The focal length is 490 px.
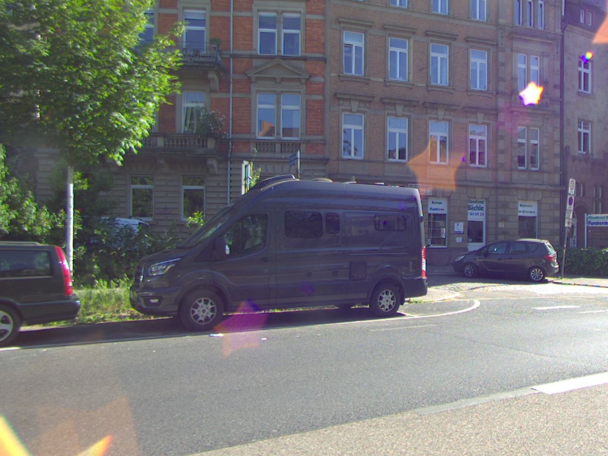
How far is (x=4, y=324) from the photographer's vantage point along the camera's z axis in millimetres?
7542

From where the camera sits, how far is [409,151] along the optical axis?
2476cm

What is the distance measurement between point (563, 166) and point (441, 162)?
297 inches

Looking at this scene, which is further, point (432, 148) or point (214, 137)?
point (432, 148)

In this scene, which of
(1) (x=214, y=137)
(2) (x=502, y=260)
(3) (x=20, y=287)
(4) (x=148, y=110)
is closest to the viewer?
(3) (x=20, y=287)

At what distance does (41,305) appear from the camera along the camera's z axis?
25.4ft

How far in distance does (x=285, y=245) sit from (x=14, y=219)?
840 cm

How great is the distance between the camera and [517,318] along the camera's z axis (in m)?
9.92

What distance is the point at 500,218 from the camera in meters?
25.4

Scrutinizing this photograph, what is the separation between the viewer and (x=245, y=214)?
9046 millimetres

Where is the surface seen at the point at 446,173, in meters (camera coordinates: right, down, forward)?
(7.46, -2.71, 25.12)

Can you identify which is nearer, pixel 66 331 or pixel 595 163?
pixel 66 331

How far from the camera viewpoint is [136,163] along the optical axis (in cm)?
2410

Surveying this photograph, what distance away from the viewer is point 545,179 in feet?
85.8

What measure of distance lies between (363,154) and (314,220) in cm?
1505

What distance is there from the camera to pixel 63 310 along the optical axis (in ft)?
25.8

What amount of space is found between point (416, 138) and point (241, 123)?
871 centimetres

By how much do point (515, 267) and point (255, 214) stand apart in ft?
44.6

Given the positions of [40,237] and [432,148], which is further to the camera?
[432,148]

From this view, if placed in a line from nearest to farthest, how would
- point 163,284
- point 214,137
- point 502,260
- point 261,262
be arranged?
point 163,284 < point 261,262 < point 502,260 < point 214,137

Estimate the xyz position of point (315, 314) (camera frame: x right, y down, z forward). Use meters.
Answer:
(0.26, 1.80, 10.63)

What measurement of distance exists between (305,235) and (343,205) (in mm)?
947

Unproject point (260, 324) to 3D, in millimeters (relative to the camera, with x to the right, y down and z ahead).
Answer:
(-796, 1749, 9397)
